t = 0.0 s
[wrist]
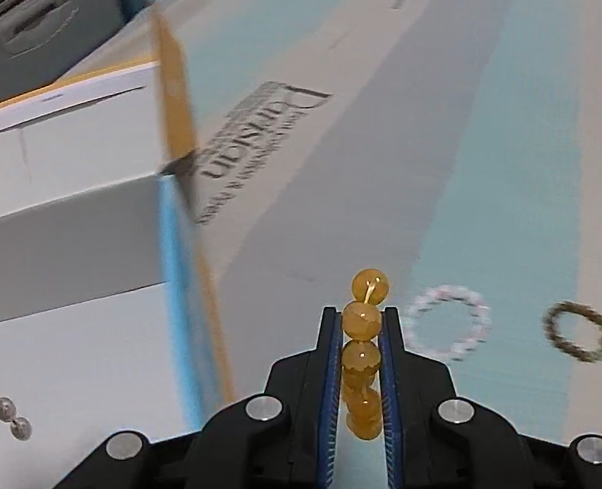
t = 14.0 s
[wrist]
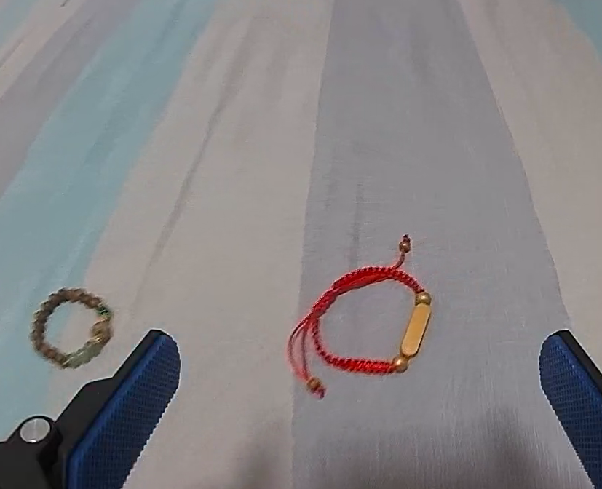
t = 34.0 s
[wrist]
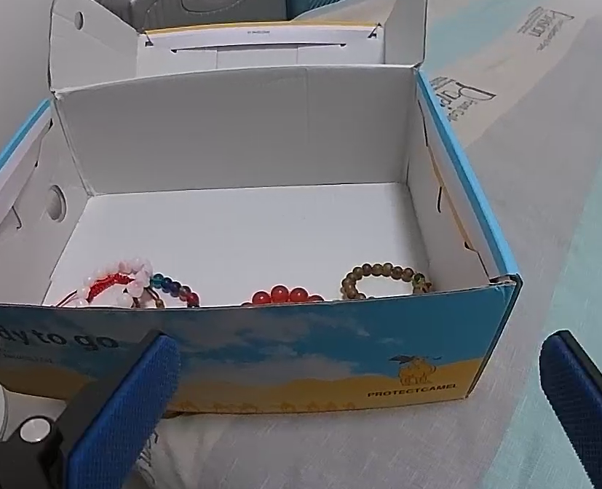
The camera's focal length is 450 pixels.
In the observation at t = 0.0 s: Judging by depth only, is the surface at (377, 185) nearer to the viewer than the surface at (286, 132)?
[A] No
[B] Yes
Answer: B
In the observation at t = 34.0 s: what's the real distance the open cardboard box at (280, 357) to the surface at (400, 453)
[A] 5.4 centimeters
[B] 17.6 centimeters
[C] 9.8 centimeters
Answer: C
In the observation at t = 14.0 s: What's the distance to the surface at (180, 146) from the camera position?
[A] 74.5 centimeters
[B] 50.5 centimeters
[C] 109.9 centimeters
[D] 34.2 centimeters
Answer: D
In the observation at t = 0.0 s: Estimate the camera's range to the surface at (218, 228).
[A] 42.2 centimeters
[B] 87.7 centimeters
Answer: A
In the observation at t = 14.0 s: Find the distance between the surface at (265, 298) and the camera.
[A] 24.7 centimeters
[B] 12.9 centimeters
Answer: A
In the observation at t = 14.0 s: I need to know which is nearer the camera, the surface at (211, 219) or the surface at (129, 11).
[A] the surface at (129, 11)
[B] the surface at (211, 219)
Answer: B
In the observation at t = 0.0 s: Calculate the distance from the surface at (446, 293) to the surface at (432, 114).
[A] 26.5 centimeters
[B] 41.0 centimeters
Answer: A
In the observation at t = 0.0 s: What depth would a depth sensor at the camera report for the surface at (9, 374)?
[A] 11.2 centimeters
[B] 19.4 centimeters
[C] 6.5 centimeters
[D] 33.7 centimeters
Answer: D
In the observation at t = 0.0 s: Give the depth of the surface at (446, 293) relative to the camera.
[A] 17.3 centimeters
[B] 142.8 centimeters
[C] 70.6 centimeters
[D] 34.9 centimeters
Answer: D
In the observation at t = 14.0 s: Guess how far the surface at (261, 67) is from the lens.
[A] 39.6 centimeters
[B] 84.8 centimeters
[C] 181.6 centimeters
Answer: A
